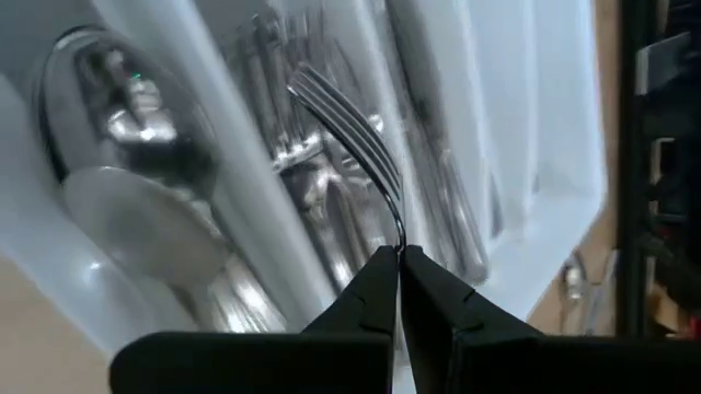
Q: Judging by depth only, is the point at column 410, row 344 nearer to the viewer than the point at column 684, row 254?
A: yes
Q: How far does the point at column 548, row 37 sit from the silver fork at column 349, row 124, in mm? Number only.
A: 219
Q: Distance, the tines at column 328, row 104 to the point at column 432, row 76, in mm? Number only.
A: 107
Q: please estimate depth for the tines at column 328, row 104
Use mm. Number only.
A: 103
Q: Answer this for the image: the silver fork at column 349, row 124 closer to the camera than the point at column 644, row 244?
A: yes
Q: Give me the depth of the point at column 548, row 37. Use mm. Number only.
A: 247
